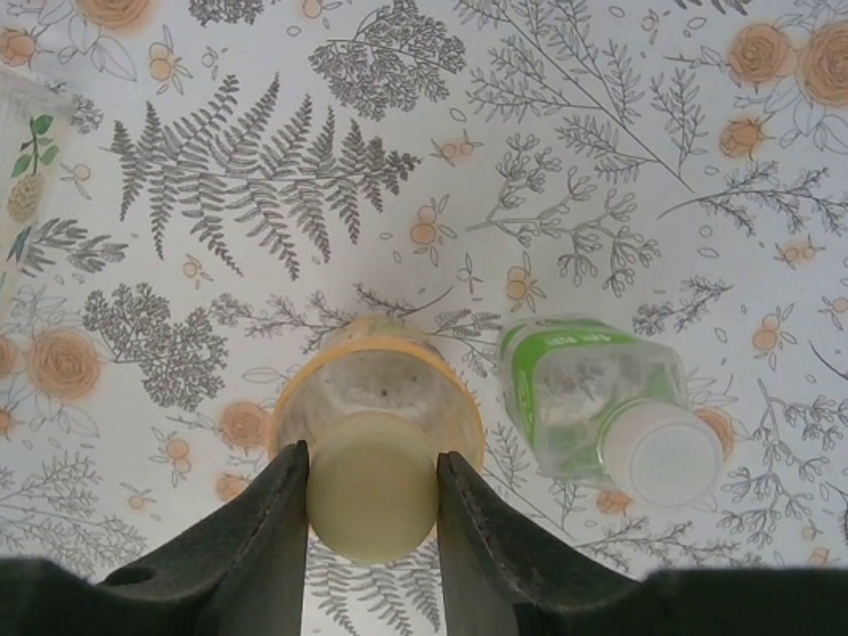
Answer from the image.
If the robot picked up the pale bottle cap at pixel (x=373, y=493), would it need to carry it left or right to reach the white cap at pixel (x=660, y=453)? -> Right.
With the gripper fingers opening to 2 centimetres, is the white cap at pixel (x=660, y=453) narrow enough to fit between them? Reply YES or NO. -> NO.
